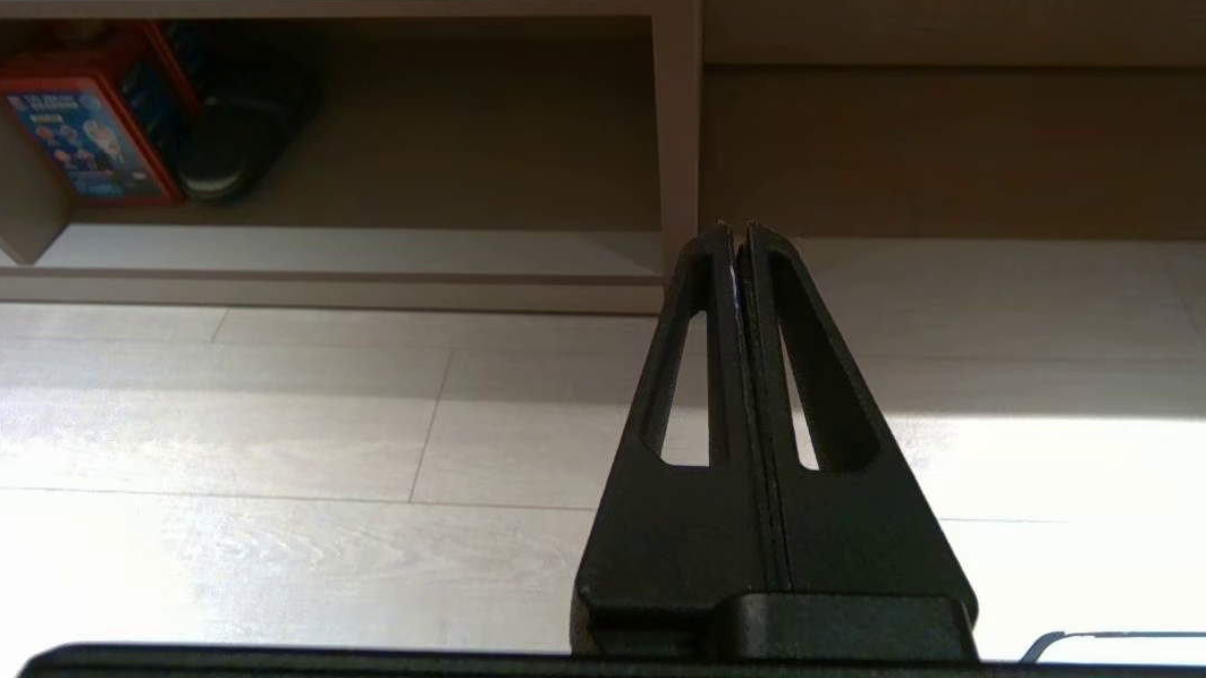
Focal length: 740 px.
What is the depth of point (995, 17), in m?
1.155
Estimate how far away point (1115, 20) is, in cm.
114.8
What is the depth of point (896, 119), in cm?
113.6
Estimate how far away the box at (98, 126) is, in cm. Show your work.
Physical size: about 17.1 cm
Edges: (46, 158), (169, 84)
Size in pixels = sqrt((169 - 46)^2 + (158 - 84)^2) = 144 px
Depth = focal length * physical size / size in pixels = 740 * 17.1 / 144 = 87.9 cm
